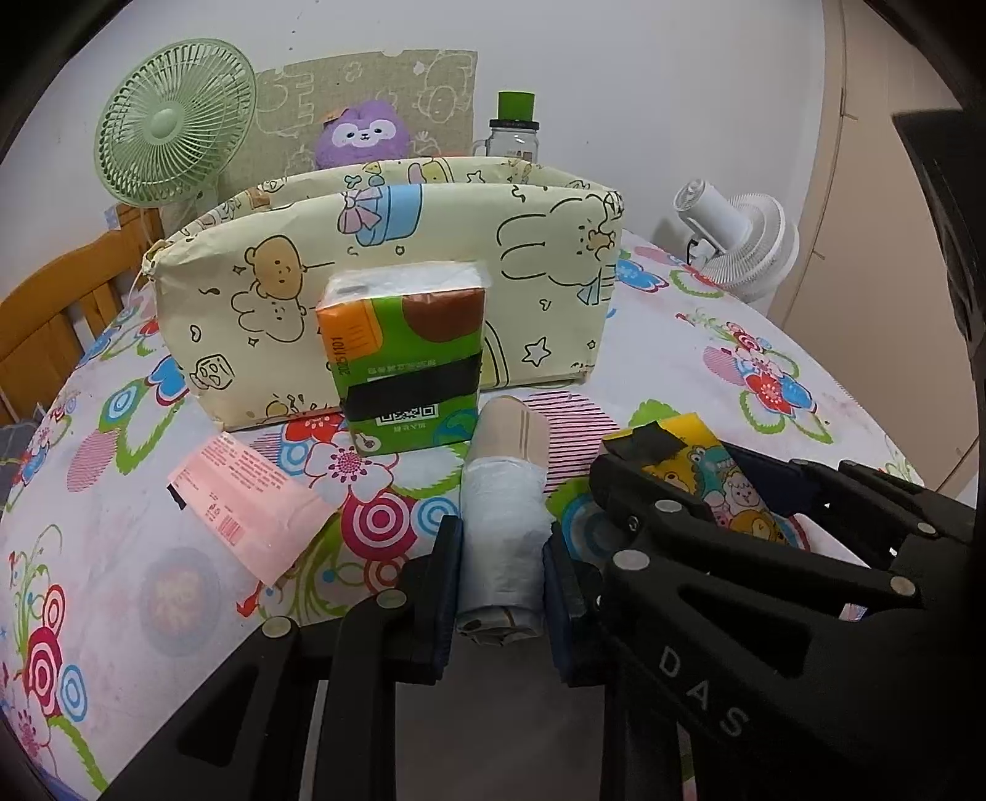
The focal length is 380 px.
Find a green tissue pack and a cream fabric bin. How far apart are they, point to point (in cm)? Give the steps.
Green tissue pack: pixel (404, 364), depth: about 11.9 cm
Cream fabric bin: pixel (442, 224), depth: about 11.4 cm
Difference across the image: about 4.9 cm
Depth difference = 11.9 - 11.4 = 0.5 cm
Straight-line distance = sqrt(difference across the image^2 + depth difference^2) = sqrt(4.9^2 + 0.5^2) = 4.9 cm
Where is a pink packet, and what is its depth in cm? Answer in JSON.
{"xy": [247, 506], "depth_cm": 11.6}
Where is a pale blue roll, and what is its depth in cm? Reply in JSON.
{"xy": [503, 543], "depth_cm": 10.2}
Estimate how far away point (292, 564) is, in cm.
10.8
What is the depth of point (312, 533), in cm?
11.7
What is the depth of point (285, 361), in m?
0.135
